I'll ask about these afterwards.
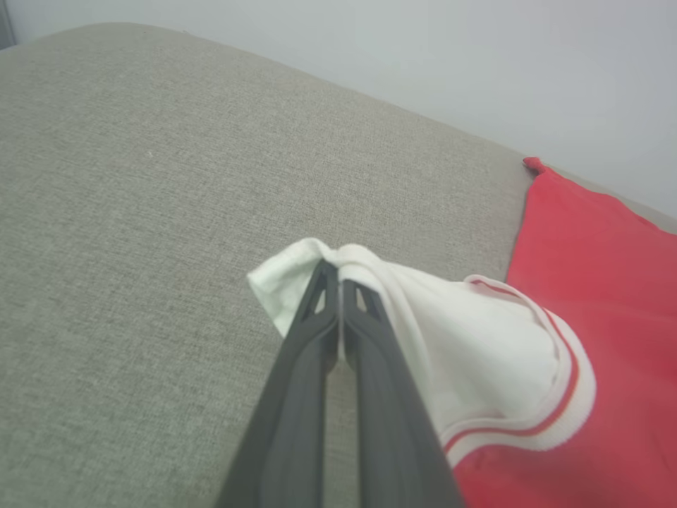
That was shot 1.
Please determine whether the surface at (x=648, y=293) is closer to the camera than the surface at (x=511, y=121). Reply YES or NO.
YES.
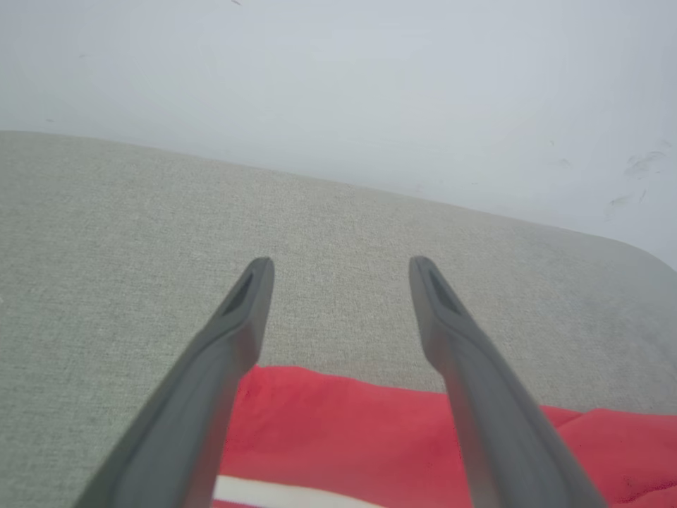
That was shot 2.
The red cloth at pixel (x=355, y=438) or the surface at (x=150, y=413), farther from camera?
The red cloth at pixel (x=355, y=438).
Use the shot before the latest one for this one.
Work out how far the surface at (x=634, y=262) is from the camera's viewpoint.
11.0 inches.
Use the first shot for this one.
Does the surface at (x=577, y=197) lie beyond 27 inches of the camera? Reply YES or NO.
NO.
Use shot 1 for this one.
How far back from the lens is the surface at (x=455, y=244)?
9.5 inches.
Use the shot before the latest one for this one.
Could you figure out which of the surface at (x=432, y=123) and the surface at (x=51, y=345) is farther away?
The surface at (x=432, y=123).
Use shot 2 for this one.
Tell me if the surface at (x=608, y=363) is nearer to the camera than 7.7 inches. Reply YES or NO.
NO.
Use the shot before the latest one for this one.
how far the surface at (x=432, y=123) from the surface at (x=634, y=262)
9.6 inches.
